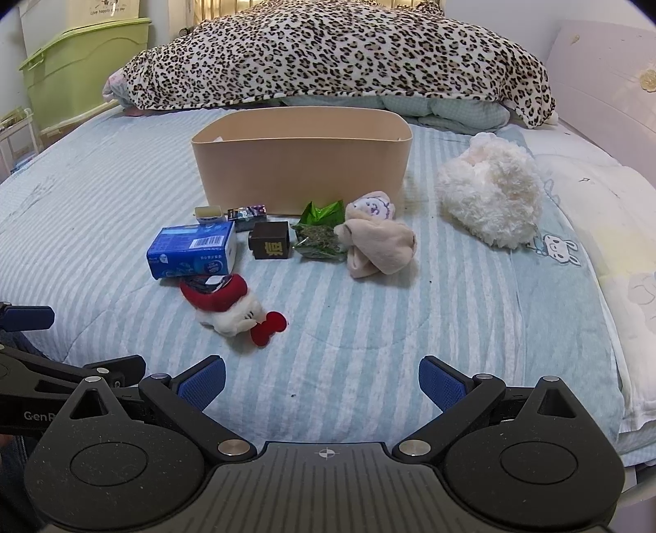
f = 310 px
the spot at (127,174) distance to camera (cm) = 51.6
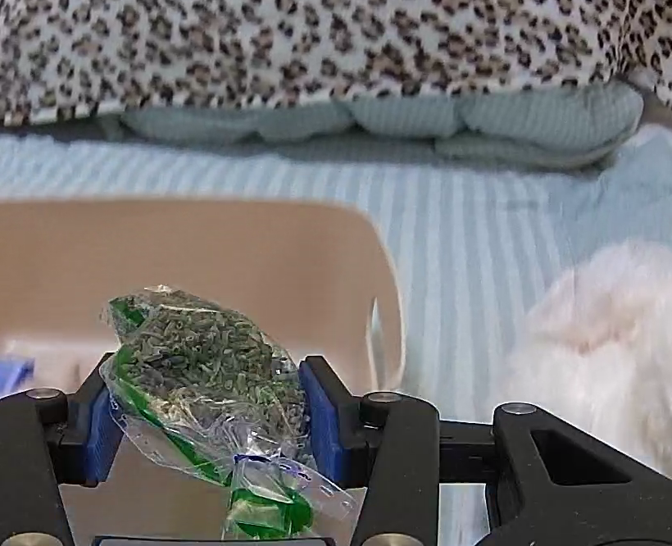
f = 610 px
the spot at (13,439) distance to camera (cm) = 7.5
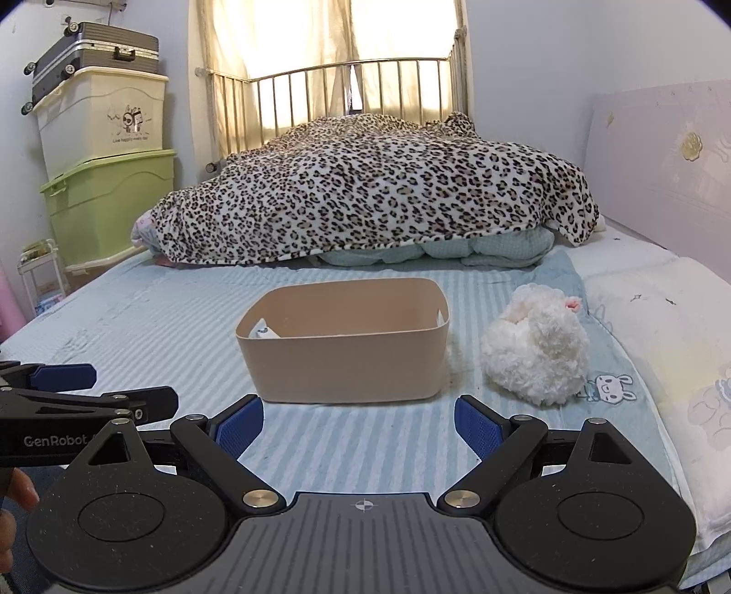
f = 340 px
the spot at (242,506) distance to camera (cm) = 5.4
